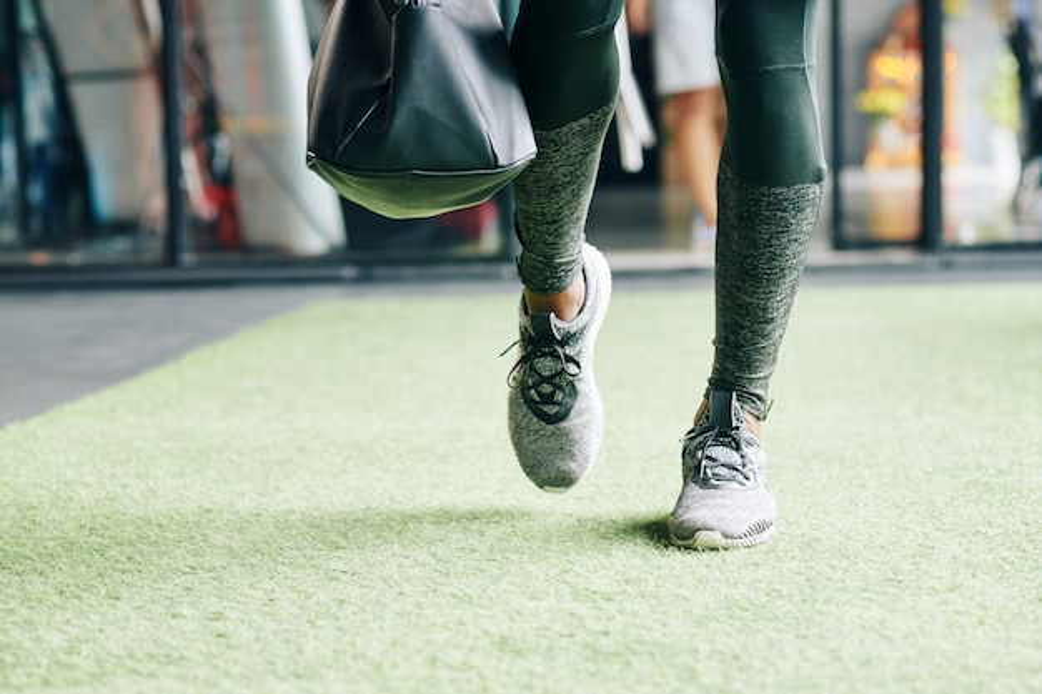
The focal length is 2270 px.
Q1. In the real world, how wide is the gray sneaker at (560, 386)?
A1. About 9 centimetres.

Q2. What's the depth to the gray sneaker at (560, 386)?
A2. About 219 centimetres.

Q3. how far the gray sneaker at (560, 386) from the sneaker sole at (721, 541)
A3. About 25 centimetres.

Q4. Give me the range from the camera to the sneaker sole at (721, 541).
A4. About 204 centimetres.

